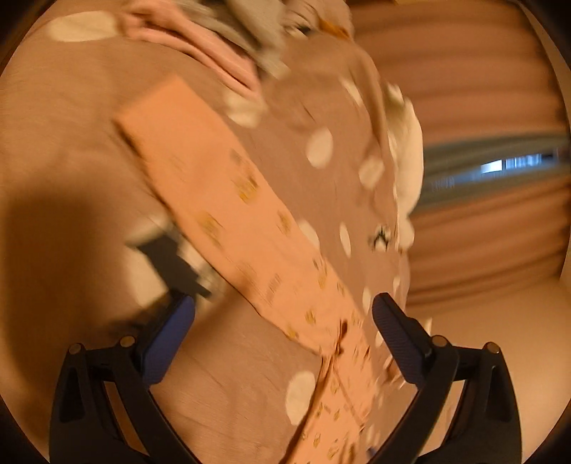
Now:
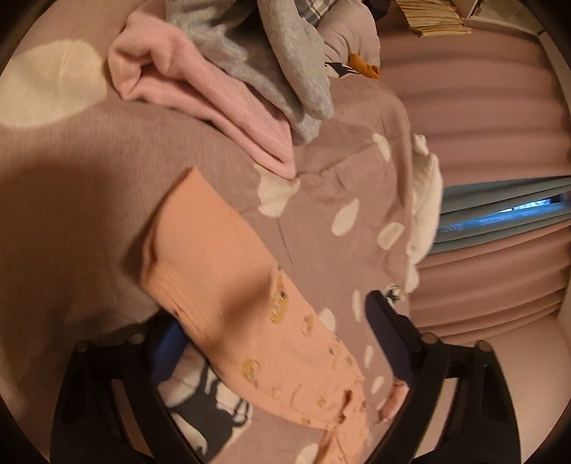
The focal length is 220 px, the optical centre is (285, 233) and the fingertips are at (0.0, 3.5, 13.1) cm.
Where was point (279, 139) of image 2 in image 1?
[243, 67]
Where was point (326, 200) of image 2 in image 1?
[296, 127]
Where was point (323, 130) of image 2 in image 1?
[292, 76]
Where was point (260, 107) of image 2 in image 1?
[228, 48]
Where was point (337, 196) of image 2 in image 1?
[307, 124]
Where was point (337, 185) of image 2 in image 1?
[305, 114]
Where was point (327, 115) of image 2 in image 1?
[280, 47]
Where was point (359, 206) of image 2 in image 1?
[333, 139]
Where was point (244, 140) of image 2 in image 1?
[216, 66]
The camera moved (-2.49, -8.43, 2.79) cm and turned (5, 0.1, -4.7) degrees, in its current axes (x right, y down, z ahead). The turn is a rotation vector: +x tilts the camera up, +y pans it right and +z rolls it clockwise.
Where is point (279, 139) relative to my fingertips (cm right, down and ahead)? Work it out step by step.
In image 1: (243, 67)
Lens distortion: too large to triangulate
Depth by eye ~ 16.9 cm
Right of the camera ~ -0.5 cm
Down from the camera ~ -7.7 cm
From the fingertips = (right, down, depth) - fingertips = (-0.5, -7.7, 16.9) - (0.0, 3.5, 13.1) = (-0.5, -11.2, 3.8) cm
Between the fingers? no
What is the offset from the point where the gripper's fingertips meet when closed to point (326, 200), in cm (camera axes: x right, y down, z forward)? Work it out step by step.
In image 1: (296, 127)
Lens distortion: too large to triangulate
Depth by eye ~ 27.5 cm
Right of the camera = (x - centre x) * depth / focal length = (326 - 285) * 27.5 / 220 = 5.1 cm
Down from the camera = (y - centre y) * depth / focal length = (200 - 233) * 27.5 / 220 = -4.1 cm
From the fingertips = (right, down, depth) - fingertips = (5.1, -4.1, 27.5) - (0.0, 3.5, 13.1) = (5.1, -7.6, 14.4) cm
Between the fingers? no
